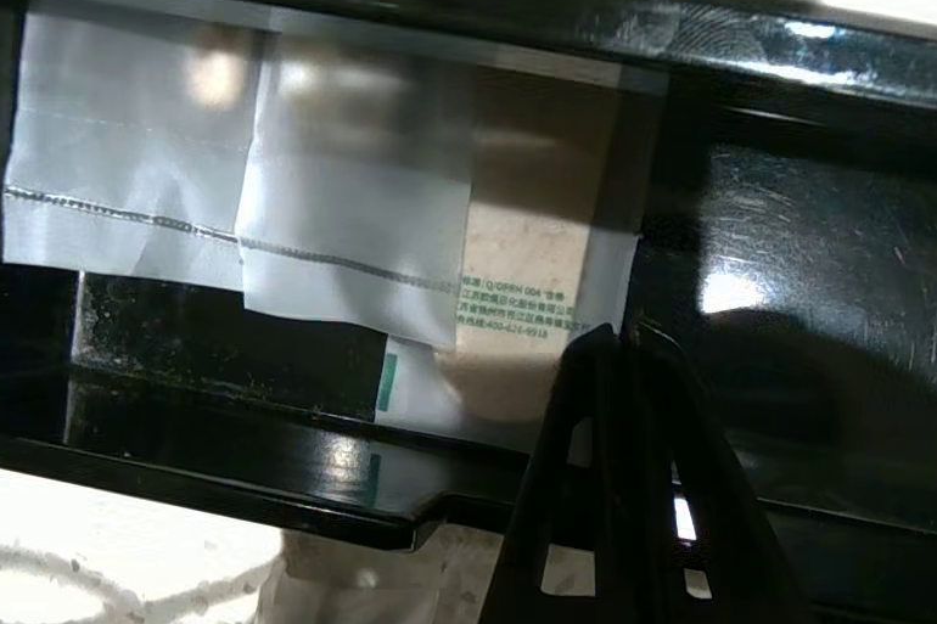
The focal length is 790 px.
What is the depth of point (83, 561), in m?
0.17
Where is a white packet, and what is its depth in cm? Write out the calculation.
Location: (130, 146)
Opposite edges: (117, 274), (149, 13)
Size in pixels = √((149 − 117)² + (274 − 13)²) = 263 px
Real size ≈ 4.7 cm
Depth = focal length × real size / size in pixels = 790 × 4.7 / 263 = 14.1 cm
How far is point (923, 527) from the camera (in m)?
0.14
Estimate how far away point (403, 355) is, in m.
0.15
